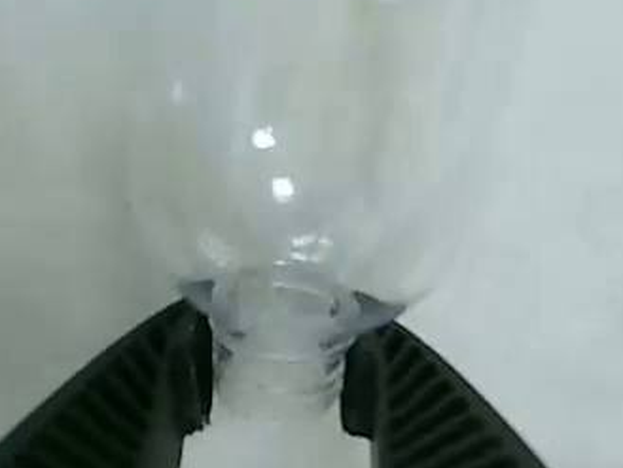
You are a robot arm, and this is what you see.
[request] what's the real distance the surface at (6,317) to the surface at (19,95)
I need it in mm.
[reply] 33 millimeters
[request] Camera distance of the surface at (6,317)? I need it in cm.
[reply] 12.8 centimeters
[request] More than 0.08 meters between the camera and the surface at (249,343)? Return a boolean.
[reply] true
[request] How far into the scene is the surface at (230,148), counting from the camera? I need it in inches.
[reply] 5.1 inches
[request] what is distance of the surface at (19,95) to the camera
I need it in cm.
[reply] 12.0 centimeters
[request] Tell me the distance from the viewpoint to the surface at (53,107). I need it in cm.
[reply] 12.0 centimeters
